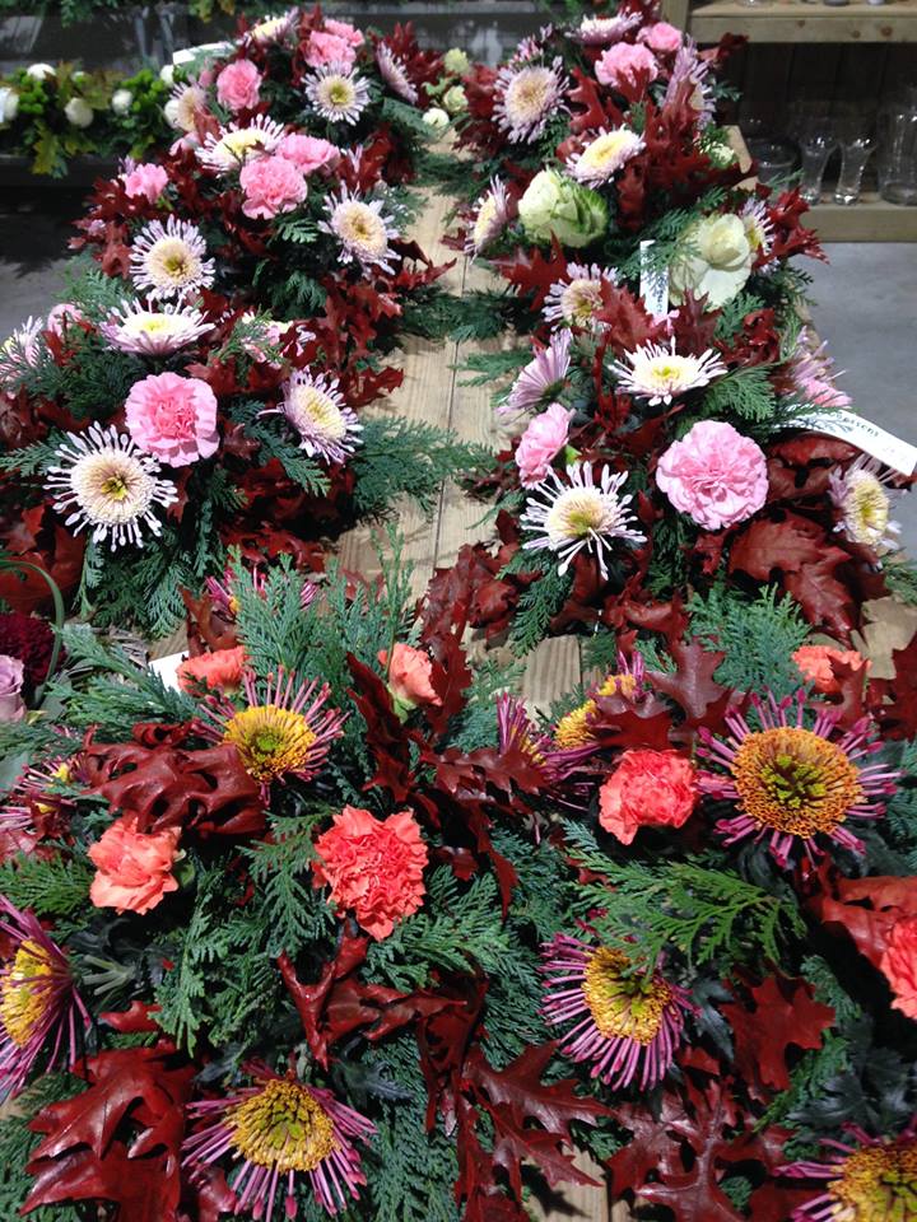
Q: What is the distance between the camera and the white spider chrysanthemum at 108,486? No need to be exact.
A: I'd say 1.14 m.
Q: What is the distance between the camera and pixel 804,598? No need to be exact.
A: I'd say 1.06 m.
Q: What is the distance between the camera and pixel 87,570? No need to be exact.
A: I'd say 1.14 m.
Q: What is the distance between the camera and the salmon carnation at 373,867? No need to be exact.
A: I'd say 0.83 m.
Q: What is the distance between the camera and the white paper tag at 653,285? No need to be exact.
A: I'd say 1.27 m.
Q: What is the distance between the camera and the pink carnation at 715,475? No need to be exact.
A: I'd say 1.07 m.
